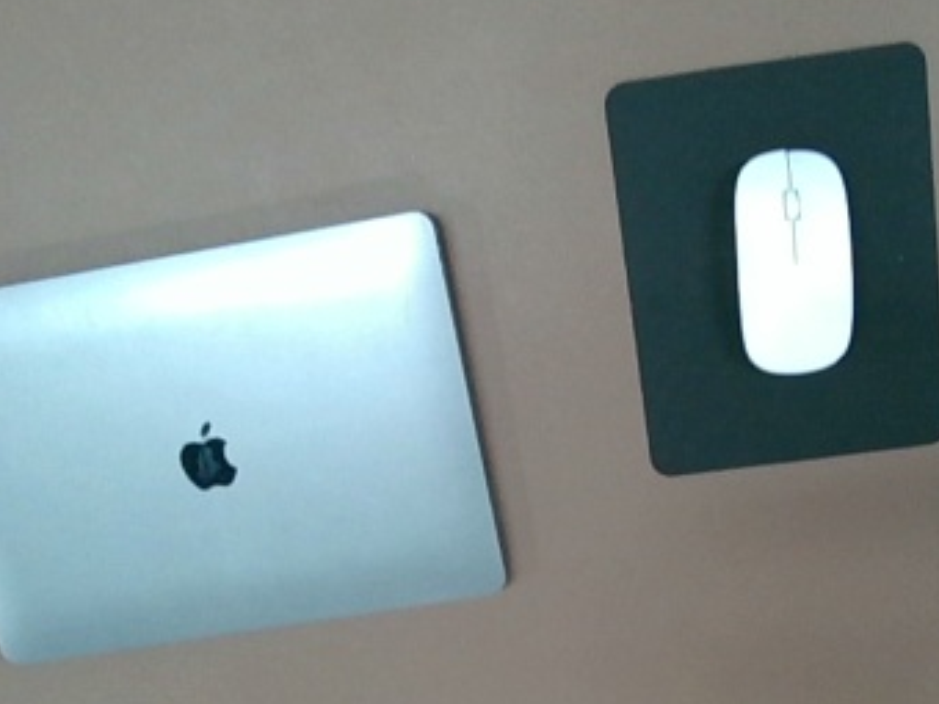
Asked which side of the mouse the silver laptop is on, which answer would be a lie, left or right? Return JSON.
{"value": "right"}

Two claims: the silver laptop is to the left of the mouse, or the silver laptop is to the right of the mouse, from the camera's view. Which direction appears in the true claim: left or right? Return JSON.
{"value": "left"}

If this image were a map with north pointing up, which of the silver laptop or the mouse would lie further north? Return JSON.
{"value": "the mouse"}

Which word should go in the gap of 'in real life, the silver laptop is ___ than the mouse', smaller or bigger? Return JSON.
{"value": "bigger"}

